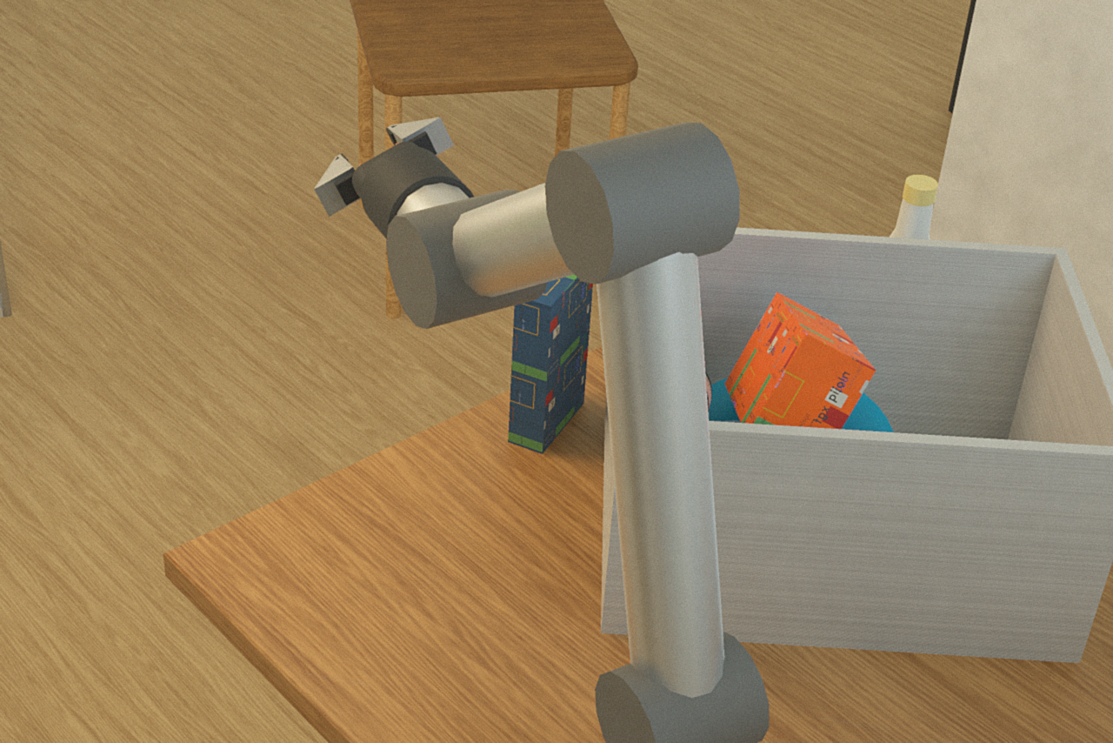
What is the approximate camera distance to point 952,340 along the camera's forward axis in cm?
161.4

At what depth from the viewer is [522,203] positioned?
3.749ft

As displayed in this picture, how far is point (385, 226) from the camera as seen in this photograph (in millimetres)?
1314

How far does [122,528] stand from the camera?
2.56m

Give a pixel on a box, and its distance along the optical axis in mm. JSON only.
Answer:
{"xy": [797, 371], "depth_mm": 1369}

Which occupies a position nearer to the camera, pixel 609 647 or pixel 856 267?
pixel 609 647

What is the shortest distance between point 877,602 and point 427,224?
49.9 cm

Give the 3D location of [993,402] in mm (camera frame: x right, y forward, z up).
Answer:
(415, 1654, -29)

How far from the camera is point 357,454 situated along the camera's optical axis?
273.4 cm

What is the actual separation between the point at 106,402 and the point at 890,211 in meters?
1.56

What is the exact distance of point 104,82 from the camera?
3.70 metres

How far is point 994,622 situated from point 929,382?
0.955ft

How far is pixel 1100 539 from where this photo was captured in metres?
1.37

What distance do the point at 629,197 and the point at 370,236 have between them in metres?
2.27

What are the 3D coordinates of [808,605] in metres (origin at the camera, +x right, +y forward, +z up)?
(0.206, 1.423, -0.191)

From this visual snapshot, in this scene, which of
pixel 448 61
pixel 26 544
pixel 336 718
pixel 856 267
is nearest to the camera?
pixel 336 718

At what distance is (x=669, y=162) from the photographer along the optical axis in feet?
3.43

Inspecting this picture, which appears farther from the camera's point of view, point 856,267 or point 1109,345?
point 1109,345
